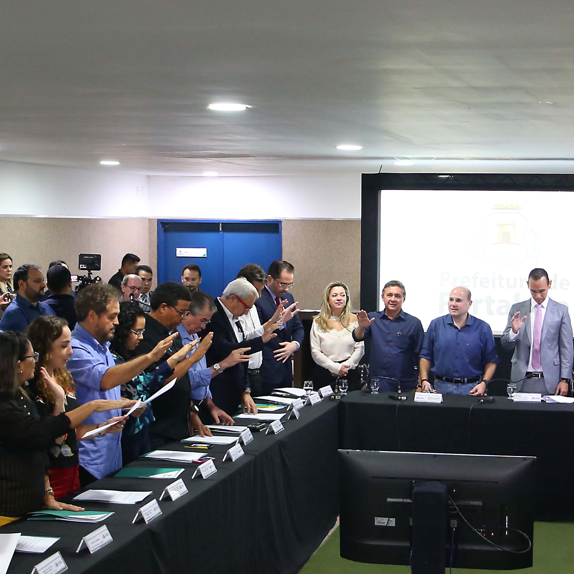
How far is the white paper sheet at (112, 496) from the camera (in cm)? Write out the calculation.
Edges: (75, 495), (146, 498)
Physical size ≈ 25.2 cm
Apparent size = sqrt((146 - 75)^2 + (498 - 495)^2) = 71 px
Focal length ≈ 1070 px
Distance = focal length * physical size / apparent size = 1070 * 25.2 / 71 = 379.8 cm
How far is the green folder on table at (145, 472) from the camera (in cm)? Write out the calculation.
Edges: (117, 471), (180, 474)
Physical size ≈ 25.1 cm
Apparent size = sqrt((180 - 117)^2 + (474 - 471)^2) = 63 px
Distance = focal length * physical size / apparent size = 1070 * 25.1 / 63 = 426.3 cm
